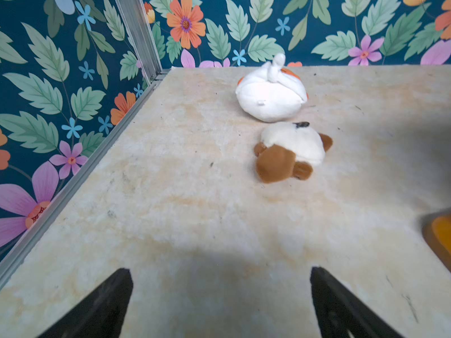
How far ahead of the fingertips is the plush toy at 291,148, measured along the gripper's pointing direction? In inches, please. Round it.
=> 5
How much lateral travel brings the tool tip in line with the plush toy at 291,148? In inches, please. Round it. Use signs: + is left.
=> -3
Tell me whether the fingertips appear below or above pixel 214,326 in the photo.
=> above
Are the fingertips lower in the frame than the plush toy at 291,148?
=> yes
